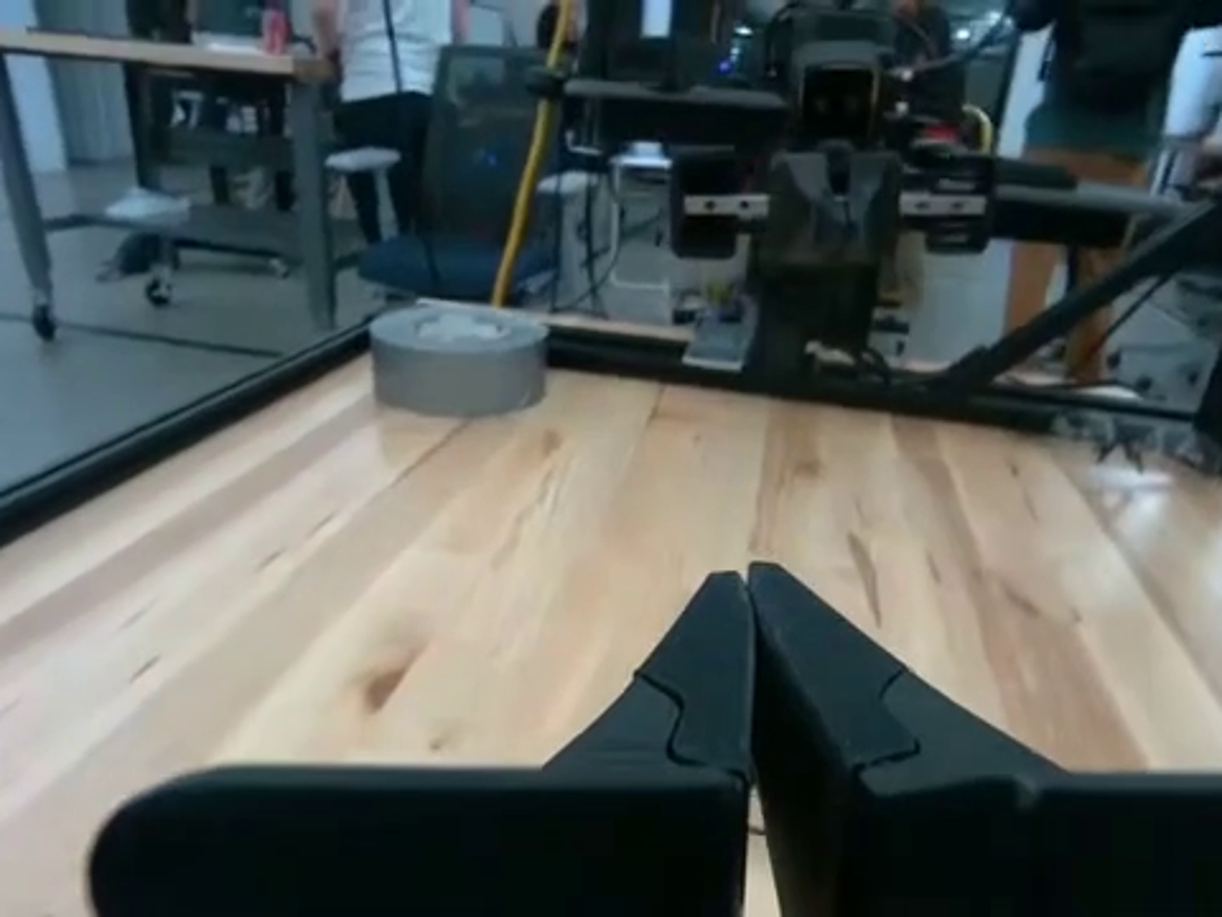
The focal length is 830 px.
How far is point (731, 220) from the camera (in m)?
0.47
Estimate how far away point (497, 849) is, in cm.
3.4
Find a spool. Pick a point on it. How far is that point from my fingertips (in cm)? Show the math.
Where the fingertips would meet: at (747, 610), depth ≈ 11.0 cm
Spool: at (456, 355), depth ≈ 61.7 cm
Forward = object depth - fingertip depth = 61.7 - 11.0 = 50.7 cm
Right of the fingertips ≈ -17.0 cm
Down from the fingertips ≈ -10.2 cm
Distance = √(forward² + right² + down²) = √(50.7² + (-17.0)² + (-10.2)²) = 54.4 cm
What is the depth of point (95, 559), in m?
0.43
